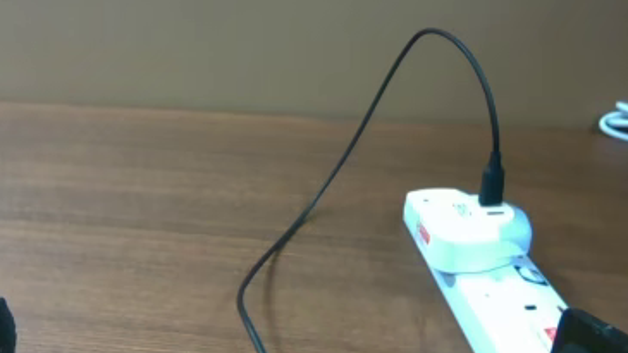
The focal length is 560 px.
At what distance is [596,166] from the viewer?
0.567 metres

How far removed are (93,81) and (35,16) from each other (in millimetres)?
95

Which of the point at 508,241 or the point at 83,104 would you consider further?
the point at 83,104

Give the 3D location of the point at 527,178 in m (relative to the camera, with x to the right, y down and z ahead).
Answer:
(0.200, 0.001, 0.539)

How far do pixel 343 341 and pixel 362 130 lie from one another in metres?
0.305

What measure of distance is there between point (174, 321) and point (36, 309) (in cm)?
9.0

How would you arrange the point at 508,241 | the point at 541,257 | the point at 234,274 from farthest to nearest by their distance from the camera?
the point at 541,257 > the point at 234,274 > the point at 508,241

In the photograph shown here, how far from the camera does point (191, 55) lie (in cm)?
61.3

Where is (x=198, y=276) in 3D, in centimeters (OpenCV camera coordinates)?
(-8.1, 6.9, 39.3)

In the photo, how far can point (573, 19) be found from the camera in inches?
23.10

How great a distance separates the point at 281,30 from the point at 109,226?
0.933 feet

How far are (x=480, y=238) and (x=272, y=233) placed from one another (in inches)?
6.29

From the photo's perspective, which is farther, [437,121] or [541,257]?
[437,121]

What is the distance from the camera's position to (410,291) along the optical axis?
0.392 meters

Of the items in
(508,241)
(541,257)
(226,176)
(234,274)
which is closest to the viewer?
(508,241)

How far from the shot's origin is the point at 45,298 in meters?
0.363

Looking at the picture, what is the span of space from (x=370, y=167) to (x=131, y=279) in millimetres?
250

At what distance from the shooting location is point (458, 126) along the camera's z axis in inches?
24.99

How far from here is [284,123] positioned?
2.044 feet

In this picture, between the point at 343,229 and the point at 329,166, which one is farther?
the point at 329,166

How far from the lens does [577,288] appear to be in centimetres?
40.6

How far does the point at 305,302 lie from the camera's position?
0.377m

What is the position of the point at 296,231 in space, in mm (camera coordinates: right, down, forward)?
(-14, 43, 446)
